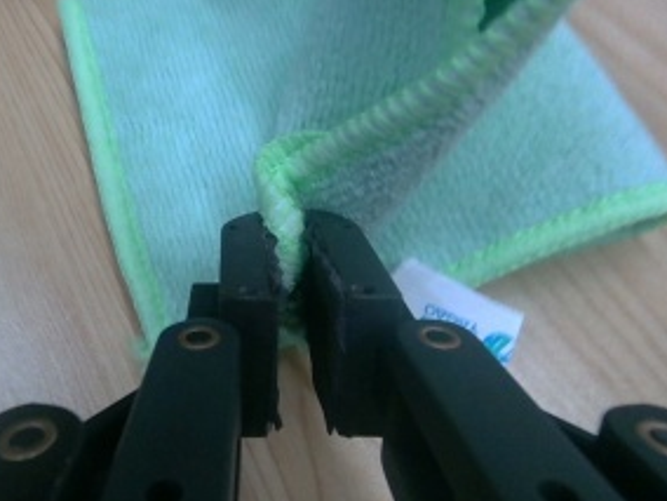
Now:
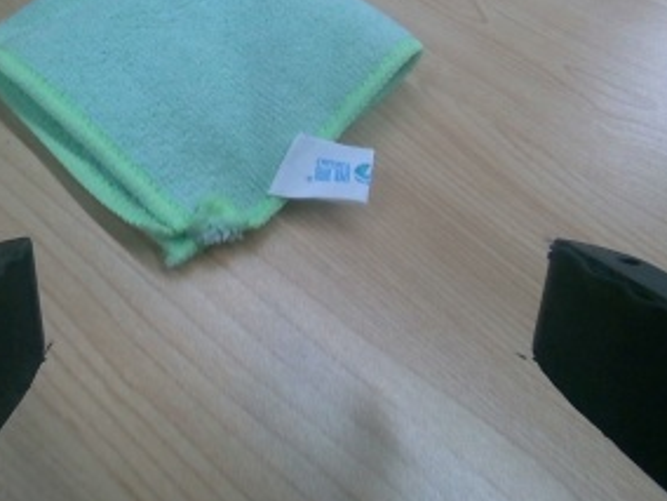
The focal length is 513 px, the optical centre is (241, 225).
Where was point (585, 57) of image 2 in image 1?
out of view
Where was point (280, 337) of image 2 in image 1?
out of view
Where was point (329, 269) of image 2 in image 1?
out of view
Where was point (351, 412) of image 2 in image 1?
out of view
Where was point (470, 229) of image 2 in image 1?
out of view
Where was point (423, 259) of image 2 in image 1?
out of view
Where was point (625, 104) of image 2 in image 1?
out of view
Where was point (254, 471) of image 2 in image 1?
out of view
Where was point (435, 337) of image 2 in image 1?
out of view
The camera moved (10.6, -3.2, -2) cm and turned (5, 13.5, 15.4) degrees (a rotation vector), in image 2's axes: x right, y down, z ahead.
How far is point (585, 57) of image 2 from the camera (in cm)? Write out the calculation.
Match in image 1: out of view, so can't triangulate
Depth by eye ≈ 21.2 cm
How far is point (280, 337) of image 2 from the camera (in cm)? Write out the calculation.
Match in image 1: out of view, so can't triangulate
Depth by eye ≈ 15.6 cm
